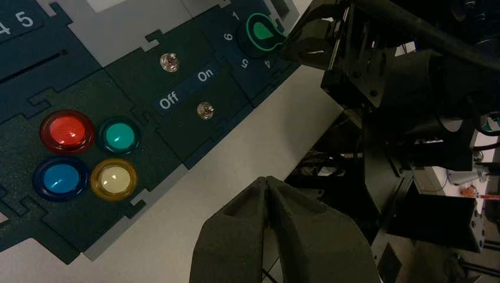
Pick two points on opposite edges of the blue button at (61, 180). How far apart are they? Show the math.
Real size ≈ 2.0 cm
Endpoints: (61, 164), (61, 193)
Apparent size = 193 - 164 = 29 px
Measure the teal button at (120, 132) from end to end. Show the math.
Real size ≈ 2.0 cm
Endpoints: (120, 123), (120, 149)
Apparent size = 149 - 123 = 26 px
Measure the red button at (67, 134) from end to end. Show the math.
Real size ≈ 3.2 cm
Endpoints: (67, 110), (67, 154)
Apparent size = 154 - 110 = 44 px
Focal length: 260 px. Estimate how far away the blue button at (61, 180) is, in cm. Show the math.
Distance from the camera = focal length × real size / apparent size = 260 × 2.0 / 29 = 17.9 cm
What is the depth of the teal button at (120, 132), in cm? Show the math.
Distance from the camera = focal length × real size / apparent size = 260 × 2.0 / 26 = 20.0 cm
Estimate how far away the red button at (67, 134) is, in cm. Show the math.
Distance from the camera = focal length × real size / apparent size = 260 × 3.2 / 44 = 18.9 cm
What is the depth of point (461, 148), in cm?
34.8
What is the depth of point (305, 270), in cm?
7.2
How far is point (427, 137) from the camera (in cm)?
37.9
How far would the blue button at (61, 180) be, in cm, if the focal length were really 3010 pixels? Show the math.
Distance from the camera = focal length × real size / apparent size = 3010 × 2.0 / 29 = 207.6 cm
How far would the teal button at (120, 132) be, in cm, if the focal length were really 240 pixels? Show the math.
Distance from the camera = focal length × real size / apparent size = 240 × 2.0 / 26 = 18.5 cm
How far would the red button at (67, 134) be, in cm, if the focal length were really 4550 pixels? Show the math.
Distance from the camera = focal length × real size / apparent size = 4550 × 3.2 / 44 = 330.9 cm
